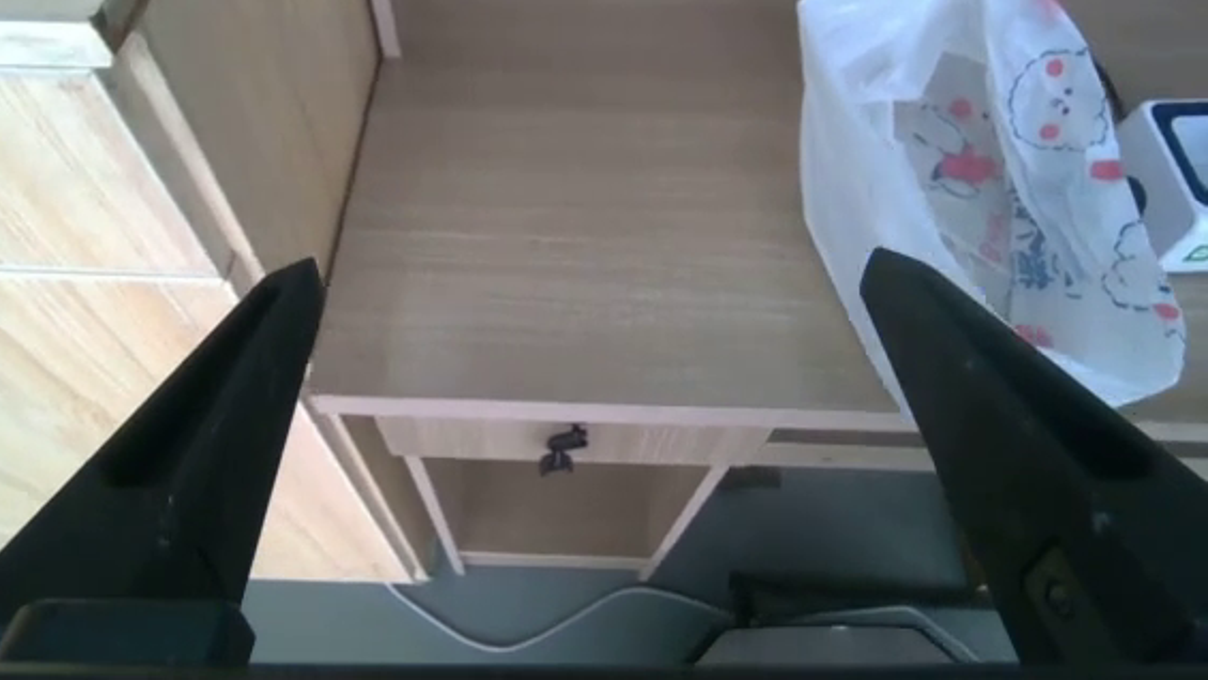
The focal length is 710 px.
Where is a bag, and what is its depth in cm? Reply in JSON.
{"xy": [995, 146], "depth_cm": 52.1}
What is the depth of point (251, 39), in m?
0.341
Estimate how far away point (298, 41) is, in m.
0.404
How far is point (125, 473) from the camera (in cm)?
8.3
